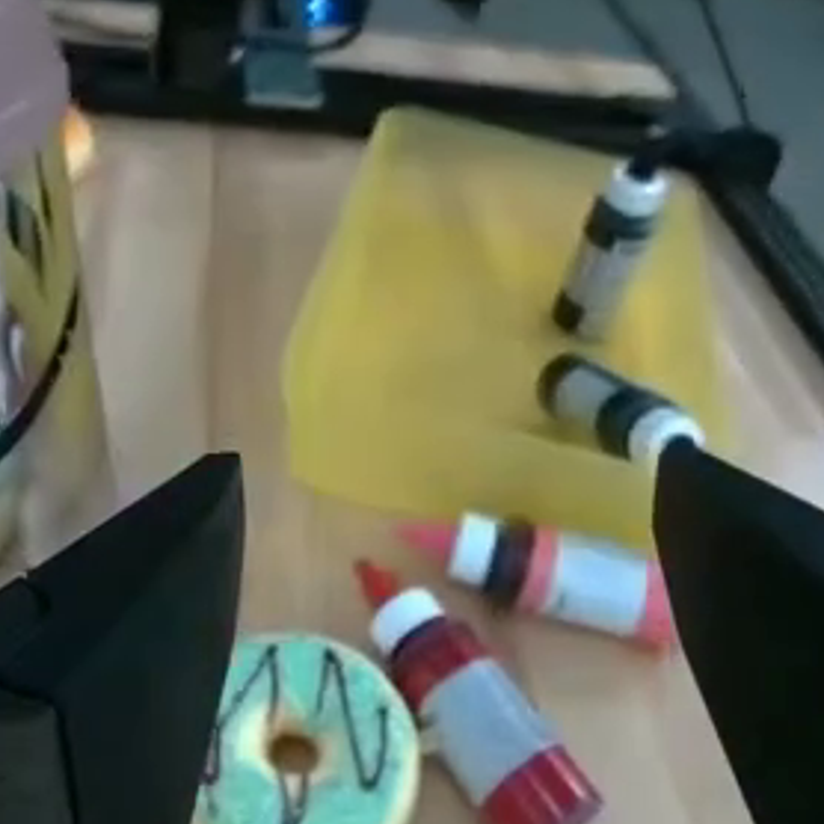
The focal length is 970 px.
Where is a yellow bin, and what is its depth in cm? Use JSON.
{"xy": [422, 345], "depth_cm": 51.2}
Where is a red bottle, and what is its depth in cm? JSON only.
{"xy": [526, 786], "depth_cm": 30.2}
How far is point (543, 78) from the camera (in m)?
0.790
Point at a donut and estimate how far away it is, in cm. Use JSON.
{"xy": [309, 775], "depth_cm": 29.9}
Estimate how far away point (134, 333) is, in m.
0.483
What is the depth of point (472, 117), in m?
0.691
